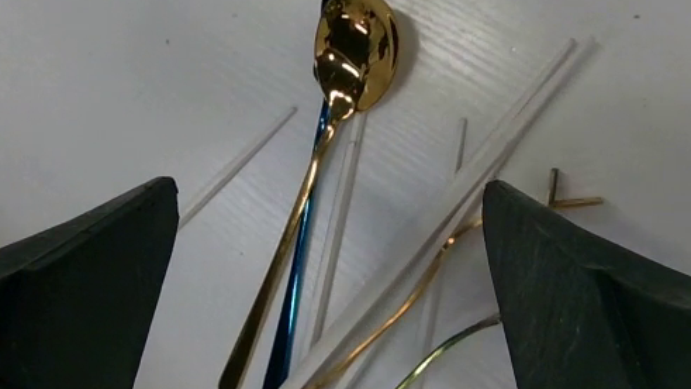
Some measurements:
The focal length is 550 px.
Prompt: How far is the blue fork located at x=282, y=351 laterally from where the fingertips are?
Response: left by 2.6cm

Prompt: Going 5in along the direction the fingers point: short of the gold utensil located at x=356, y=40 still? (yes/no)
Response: no

